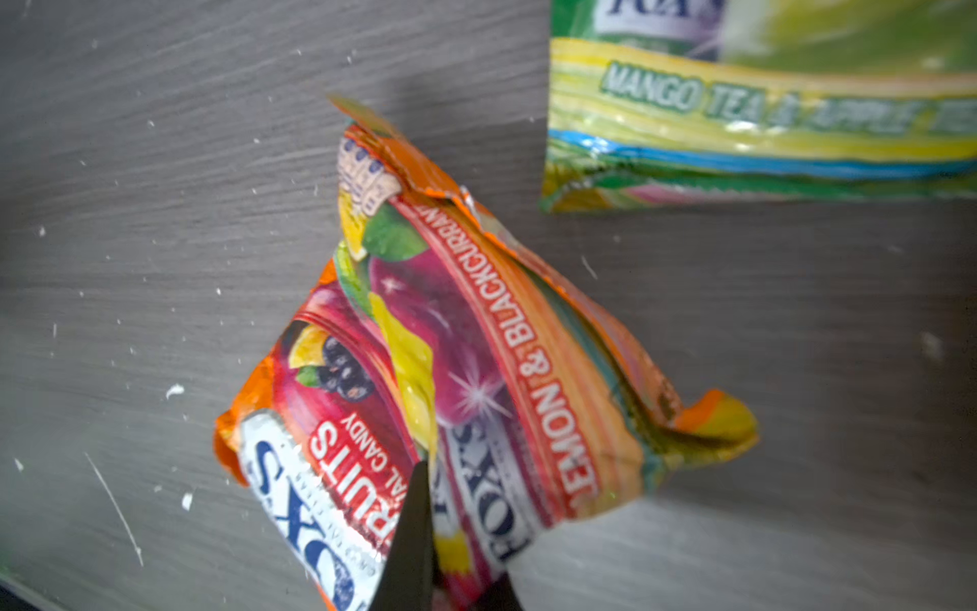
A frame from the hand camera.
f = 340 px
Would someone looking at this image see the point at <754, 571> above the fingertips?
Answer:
no
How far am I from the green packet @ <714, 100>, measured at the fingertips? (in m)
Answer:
0.108
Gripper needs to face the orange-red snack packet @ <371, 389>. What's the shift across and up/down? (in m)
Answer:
0.025 left, then 0.026 up
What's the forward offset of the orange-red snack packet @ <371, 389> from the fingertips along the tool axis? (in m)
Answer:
0.014
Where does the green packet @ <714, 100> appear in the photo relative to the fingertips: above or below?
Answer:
above
